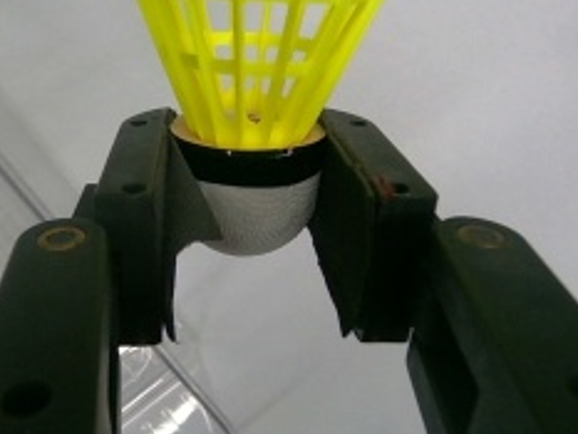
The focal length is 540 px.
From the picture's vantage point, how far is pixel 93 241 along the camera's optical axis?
7.2 centimetres

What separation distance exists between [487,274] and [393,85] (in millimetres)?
182

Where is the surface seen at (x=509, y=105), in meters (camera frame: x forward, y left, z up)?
(0.261, -0.100, 0.052)

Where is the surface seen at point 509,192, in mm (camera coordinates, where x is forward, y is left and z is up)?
(268, -102, 12)

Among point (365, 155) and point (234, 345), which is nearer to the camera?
point (365, 155)

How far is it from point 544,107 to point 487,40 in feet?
0.14

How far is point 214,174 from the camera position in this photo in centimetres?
9.4

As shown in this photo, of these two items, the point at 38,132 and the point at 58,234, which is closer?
the point at 58,234

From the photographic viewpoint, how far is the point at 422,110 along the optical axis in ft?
0.81

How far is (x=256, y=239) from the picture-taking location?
0.10 metres

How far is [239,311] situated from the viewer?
0.24 m

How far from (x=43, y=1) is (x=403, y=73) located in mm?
154

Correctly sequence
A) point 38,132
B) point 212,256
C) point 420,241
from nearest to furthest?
1. point 420,241
2. point 38,132
3. point 212,256

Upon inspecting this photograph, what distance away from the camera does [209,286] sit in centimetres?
23.0

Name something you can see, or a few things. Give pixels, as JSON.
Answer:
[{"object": "shuttlecock", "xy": [264, 28]}]

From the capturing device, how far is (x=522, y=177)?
26.9 cm

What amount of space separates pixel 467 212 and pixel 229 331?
0.12 metres

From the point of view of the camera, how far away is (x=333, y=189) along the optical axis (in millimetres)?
97
